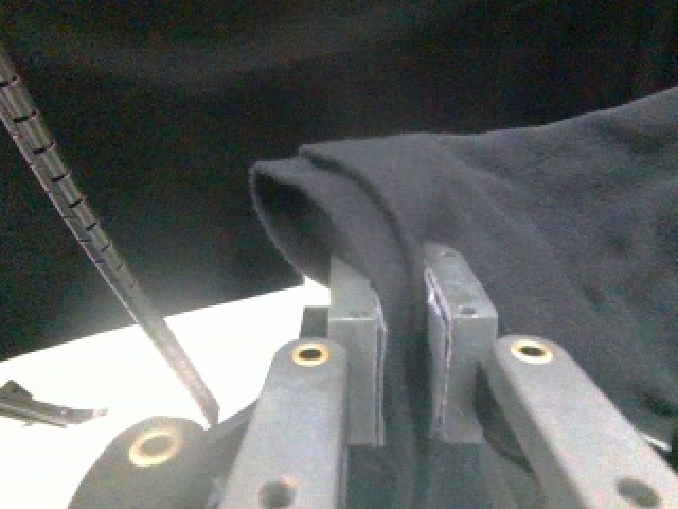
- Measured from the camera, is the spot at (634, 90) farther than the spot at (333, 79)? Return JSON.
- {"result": true}
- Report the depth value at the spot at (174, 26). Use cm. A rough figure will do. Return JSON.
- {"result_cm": 87}
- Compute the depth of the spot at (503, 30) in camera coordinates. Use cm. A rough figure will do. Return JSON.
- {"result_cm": 100}
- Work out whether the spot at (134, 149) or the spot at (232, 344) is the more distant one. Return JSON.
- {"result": "spot at (232, 344)"}
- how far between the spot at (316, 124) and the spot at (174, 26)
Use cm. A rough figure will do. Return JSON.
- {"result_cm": 34}
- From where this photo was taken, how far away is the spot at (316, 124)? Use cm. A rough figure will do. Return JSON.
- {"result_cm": 103}
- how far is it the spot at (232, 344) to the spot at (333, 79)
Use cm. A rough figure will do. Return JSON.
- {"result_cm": 77}
